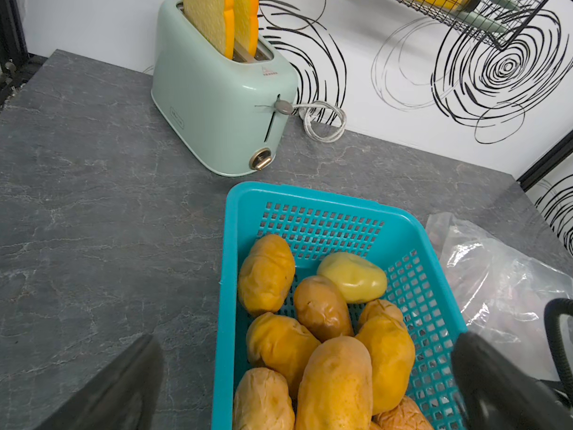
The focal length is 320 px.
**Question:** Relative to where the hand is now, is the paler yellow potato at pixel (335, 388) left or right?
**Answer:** right

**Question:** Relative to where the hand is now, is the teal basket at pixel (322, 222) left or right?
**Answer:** right

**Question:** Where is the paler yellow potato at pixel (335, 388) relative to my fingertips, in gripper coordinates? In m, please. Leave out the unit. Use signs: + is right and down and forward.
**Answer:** 0.023, 0.164, 0.089

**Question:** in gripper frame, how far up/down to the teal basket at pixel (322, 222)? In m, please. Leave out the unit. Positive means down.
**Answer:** 0.145

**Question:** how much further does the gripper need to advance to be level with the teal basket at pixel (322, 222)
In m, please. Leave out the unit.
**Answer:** 0.277

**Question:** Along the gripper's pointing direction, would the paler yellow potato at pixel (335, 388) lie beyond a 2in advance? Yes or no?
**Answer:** yes

